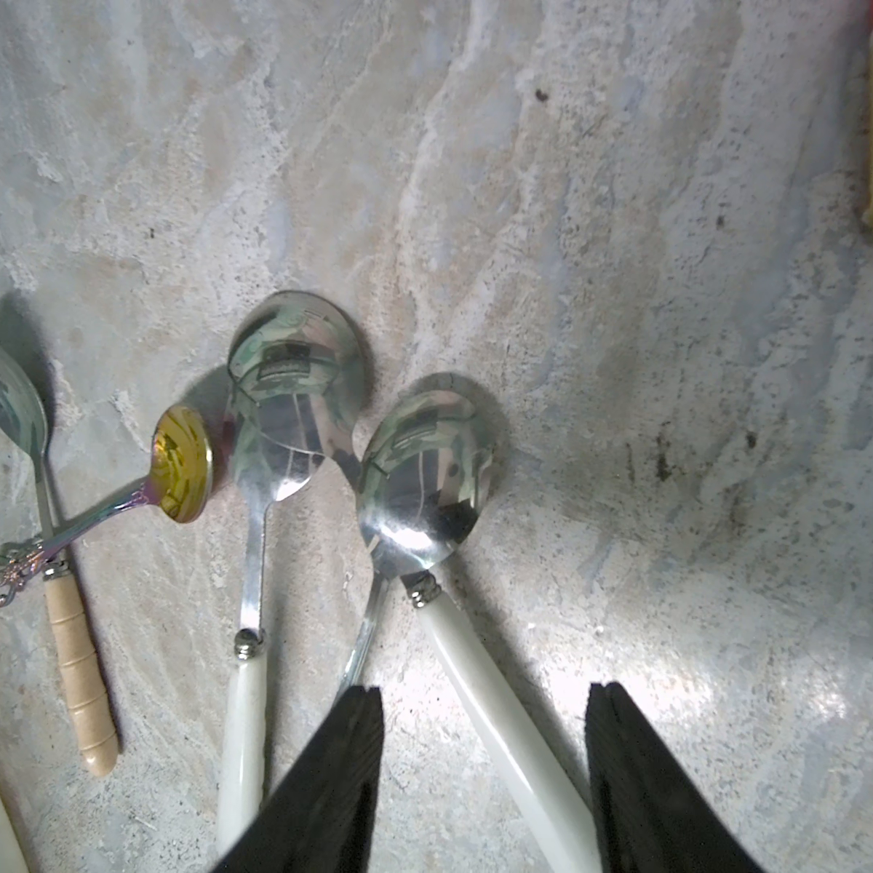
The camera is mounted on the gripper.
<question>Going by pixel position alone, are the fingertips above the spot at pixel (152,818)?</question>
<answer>Yes.</answer>
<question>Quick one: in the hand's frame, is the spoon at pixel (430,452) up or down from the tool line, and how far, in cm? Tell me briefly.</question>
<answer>Move the gripper 2.9cm up.</answer>
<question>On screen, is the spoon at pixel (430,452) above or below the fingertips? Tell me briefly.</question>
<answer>In the picture, the spoon at pixel (430,452) is above the fingertips.</answer>
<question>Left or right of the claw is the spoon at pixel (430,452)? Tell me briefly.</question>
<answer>Left, I think.</answer>
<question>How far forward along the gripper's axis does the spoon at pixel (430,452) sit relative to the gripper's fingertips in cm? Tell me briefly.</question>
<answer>4.5cm forward.</answer>
